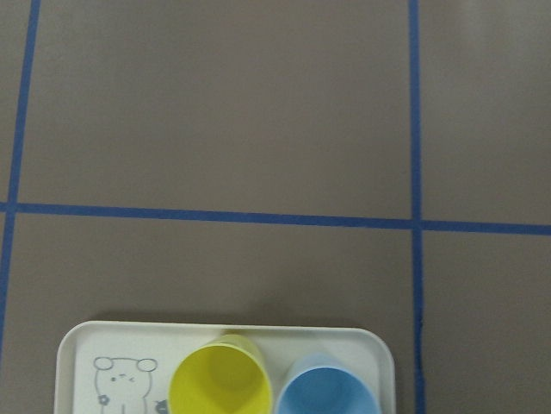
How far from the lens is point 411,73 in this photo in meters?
0.406

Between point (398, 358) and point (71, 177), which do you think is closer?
point (398, 358)

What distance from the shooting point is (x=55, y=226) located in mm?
397

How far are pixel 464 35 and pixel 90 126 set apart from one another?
0.393 metres

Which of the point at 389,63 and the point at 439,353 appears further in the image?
the point at 389,63

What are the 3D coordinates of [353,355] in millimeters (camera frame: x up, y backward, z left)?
(-137, -375, -73)

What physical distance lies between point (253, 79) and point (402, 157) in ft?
0.555

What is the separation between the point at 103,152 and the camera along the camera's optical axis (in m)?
0.404

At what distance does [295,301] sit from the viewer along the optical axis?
383 millimetres

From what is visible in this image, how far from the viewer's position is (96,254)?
39.3 centimetres

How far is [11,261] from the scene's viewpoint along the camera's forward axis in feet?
1.293

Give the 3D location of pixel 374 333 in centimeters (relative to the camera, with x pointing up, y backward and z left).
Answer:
(-11.7, -37.8, -9.3)

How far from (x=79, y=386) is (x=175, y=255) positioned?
151 mm

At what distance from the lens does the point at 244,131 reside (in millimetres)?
403

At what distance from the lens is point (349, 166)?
39.6cm

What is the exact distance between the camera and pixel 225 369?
0.374 m

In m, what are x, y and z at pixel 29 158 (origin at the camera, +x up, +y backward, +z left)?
(0.052, -0.405, 0.250)

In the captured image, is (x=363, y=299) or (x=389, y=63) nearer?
(x=363, y=299)

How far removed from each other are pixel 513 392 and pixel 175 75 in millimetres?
448

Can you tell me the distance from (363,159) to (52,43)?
13.62 inches

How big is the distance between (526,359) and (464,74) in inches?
11.07
